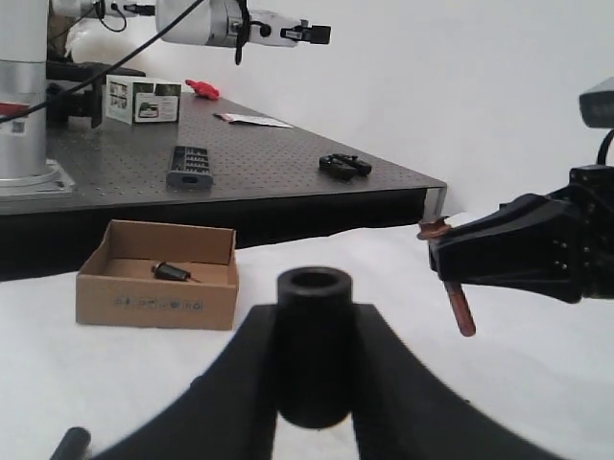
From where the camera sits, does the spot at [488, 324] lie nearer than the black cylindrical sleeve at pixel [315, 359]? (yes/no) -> No
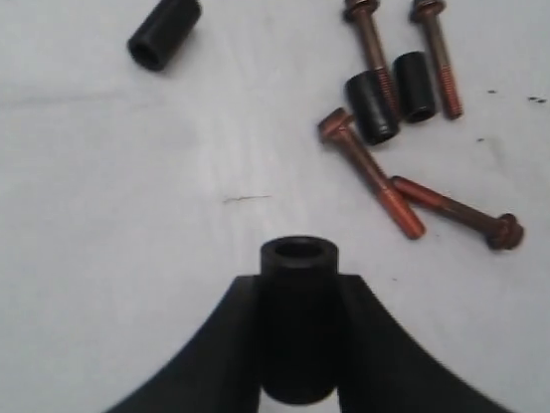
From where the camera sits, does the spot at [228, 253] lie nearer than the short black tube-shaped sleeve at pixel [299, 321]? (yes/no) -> No
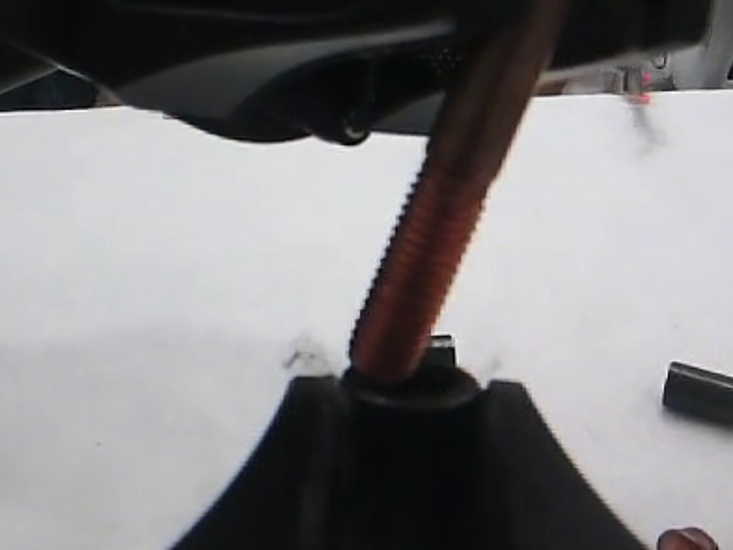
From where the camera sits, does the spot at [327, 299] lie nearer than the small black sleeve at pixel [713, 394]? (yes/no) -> No
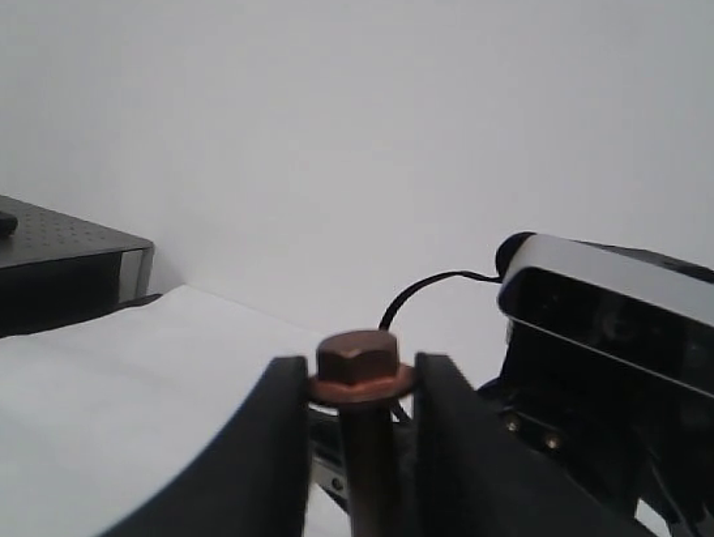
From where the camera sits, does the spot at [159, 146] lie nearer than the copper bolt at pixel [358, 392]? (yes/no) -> No
